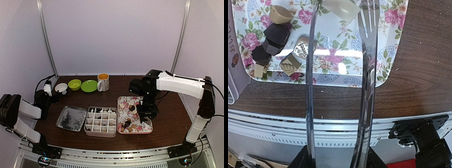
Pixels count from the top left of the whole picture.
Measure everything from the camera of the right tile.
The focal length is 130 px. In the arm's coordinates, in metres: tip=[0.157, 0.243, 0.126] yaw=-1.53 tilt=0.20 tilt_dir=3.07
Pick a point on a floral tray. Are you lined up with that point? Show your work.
Floral tray: at (392, 17)
Where the gripper would land: (337, 79)
Error right in the image ≈ 0.070 m
Error up in the image ≈ 0.087 m
Image right, in the arm's axes = (cos(yaw), sin(yaw)) = (cos(-1.53), sin(-1.53)) = (0.041, -0.999)
Image up, in the arm's axes = (-sin(yaw), cos(yaw)) = (0.999, 0.041)
Move = error right * image right + error up * image up = 0.070 * (0.041, -0.999) + 0.087 * (0.999, 0.041) = (0.090, -0.066) m
Target = tip + move = (0.157, 0.243) + (0.090, -0.066) = (0.247, 0.177) m
Distance to move = sqrt(0.090^2 + (-0.066)^2) = 0.112 m
Lined up (within 0.02 m)? 0.112 >= 0.02, so no
